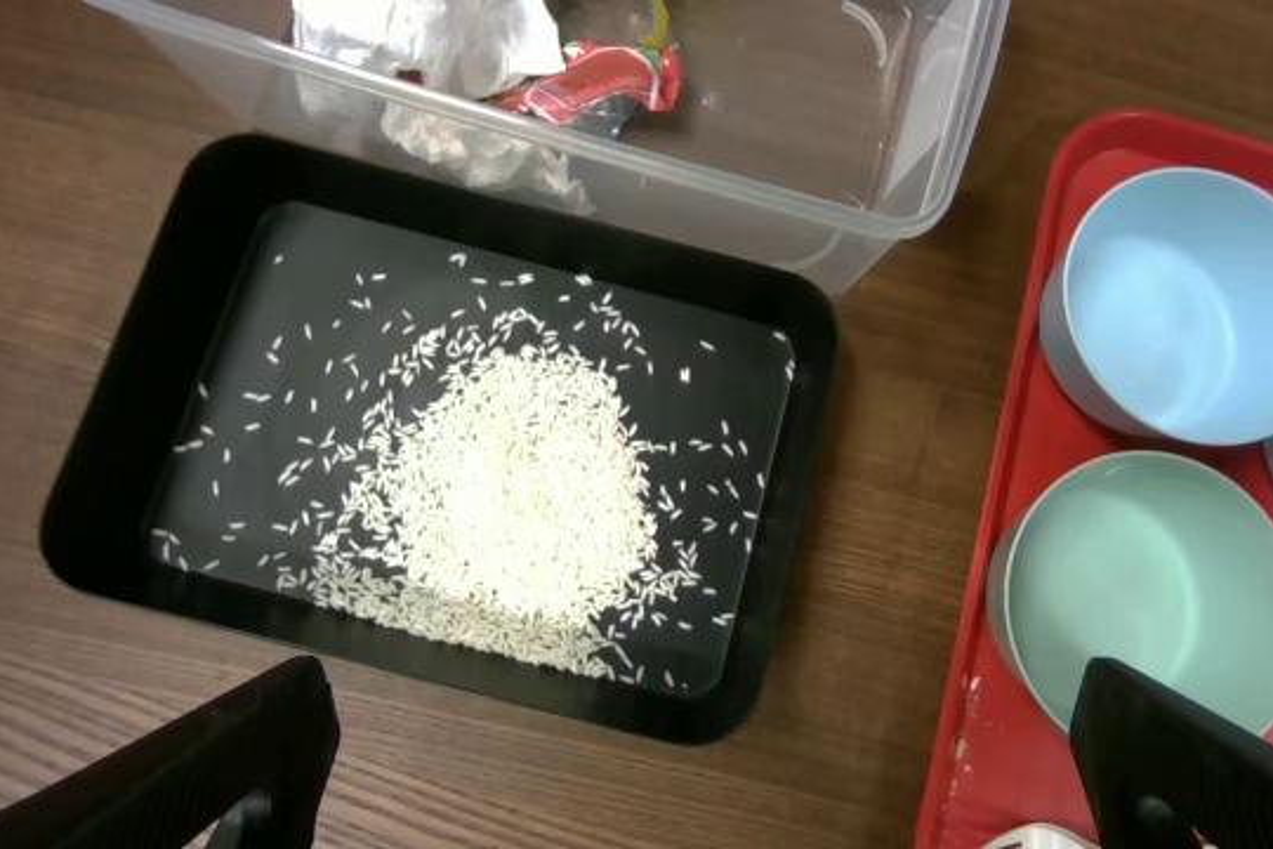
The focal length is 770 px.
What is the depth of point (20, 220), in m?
0.34
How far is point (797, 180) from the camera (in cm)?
36.5
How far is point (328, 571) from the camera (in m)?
0.32
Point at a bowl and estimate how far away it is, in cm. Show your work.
Location: (1189, 305)
Opposite edges: (1173, 437), (1211, 171)
Apparent span = √((1211 - 1173)² + (437 - 171)²) = 269 px
Real span ≈ 11.6 cm
Distance = focal length × real span / apparent span = 770 × 11.6 / 269 = 33.2 cm
